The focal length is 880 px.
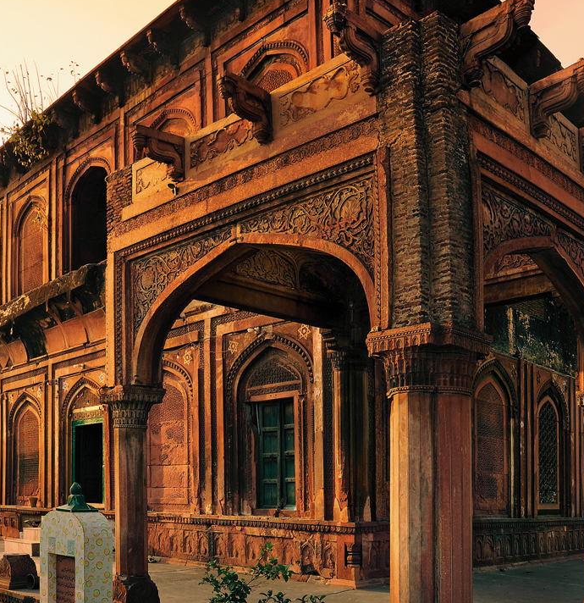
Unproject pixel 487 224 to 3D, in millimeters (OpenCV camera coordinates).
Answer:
(1631, -654, 7430)

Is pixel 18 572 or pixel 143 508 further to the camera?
pixel 18 572

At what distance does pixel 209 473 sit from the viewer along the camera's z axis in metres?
14.7

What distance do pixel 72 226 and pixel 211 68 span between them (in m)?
6.70

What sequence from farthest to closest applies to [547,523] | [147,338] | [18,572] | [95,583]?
[547,523]
[18,572]
[147,338]
[95,583]

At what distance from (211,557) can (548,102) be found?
31.0 ft

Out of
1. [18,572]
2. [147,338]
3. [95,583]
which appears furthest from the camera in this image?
[18,572]

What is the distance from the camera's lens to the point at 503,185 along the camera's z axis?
25.0 feet

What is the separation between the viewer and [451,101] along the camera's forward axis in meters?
6.95

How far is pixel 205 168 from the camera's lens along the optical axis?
922 cm

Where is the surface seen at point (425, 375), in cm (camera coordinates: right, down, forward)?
(99, 54, 671)

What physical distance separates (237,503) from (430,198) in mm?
8540

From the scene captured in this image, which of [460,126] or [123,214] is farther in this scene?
[123,214]

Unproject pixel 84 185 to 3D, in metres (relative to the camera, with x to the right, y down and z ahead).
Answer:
(-4.80, -2.66, 19.91)

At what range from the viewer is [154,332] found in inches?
388

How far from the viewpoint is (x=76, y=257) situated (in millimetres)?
19952

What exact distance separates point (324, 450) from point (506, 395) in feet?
16.3

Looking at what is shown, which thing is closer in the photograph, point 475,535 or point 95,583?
point 95,583

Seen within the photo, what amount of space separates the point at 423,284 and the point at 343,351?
18.7 feet

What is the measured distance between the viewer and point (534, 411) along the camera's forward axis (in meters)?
16.9

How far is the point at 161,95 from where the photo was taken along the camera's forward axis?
16314 millimetres

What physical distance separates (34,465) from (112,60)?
34.1 ft

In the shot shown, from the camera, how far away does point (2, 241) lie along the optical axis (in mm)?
23166
